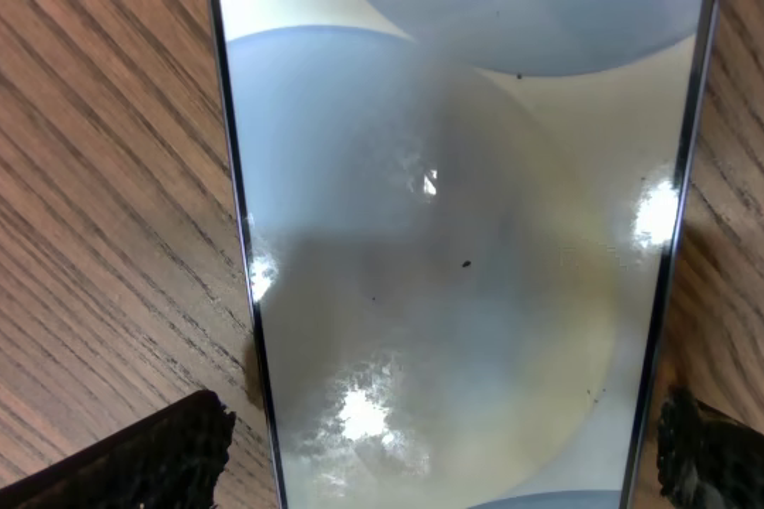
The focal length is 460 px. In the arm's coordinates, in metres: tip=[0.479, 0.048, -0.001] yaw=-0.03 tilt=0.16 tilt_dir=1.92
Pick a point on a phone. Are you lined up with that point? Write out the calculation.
Phone: at (463, 133)
Where the gripper would land: (445, 417)
Gap right in the image ≈ 0.002 m
Gap up in the image ≈ 0.057 m
Image right, in the arm's axes = (cos(yaw), sin(yaw)) = (cos(-0.03), sin(-0.03)) = (1.000, -0.030)
Image up, in the arm's axes = (-sin(yaw), cos(yaw)) = (0.030, 1.000)
Move = gap right × image right + gap up × image up = 0.002 × (1.000, -0.030) + 0.057 × (0.030, 1.000) = (0.004, 0.057) m
New position = tip + move = (0.479, 0.048) + (0.004, 0.057) = (0.483, 0.105) m
Distance to move = √(0.004² + 0.057²) = 0.057 m
Lined up (within 0.02 m)? 0.057 ≥ 0.02, so no
